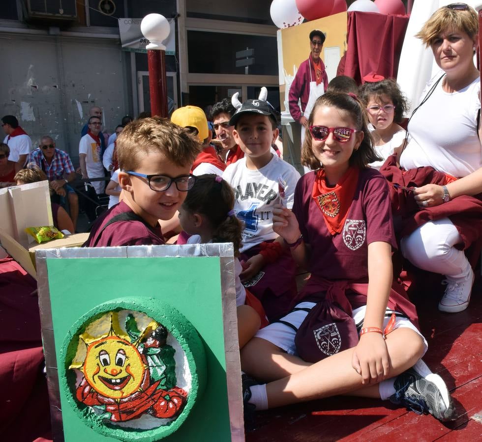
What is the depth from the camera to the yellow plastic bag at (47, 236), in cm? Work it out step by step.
Edge pixels: (28, 234), (61, 232)
Real span across the line of sight ~ 19.8 cm
Span in pixels = sqrt((61 - 28)**2 + (234 - 232)**2) = 33 px
Focal length ~ 520 px
Distance = focal length * real span / span in pixels = 520 * 19.8 / 33 = 312.0 cm
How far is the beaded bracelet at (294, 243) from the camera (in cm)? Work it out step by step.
Edge pixels: (286, 244), (303, 237)
Real span across the line of sight ~ 8.0 cm
Span in pixels = sqrt((303 - 286)**2 + (244 - 237)**2) = 18 px
Distance = focal length * real span / span in pixels = 520 * 8.0 / 18 = 231.1 cm
